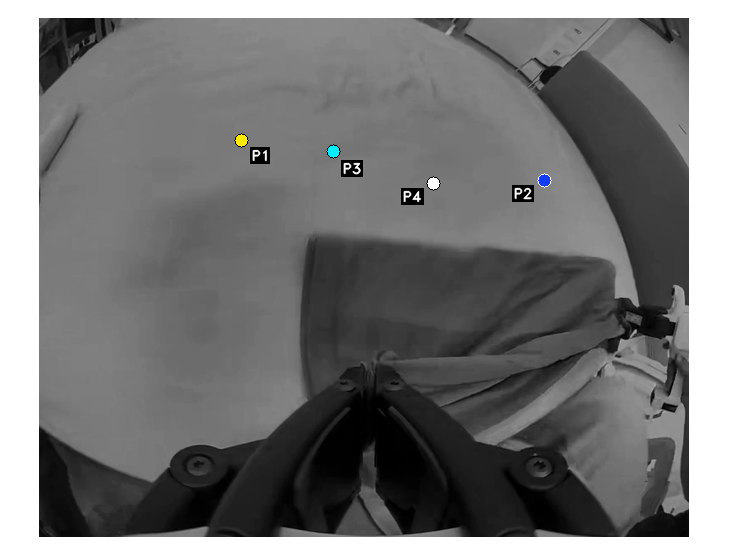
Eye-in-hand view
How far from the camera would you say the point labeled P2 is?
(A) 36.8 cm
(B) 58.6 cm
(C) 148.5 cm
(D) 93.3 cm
A

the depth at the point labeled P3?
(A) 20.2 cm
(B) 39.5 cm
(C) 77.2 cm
A

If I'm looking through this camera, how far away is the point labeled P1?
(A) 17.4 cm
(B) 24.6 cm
A

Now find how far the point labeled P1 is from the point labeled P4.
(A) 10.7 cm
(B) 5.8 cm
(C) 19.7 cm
C

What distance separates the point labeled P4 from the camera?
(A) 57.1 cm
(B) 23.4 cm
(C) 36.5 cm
B

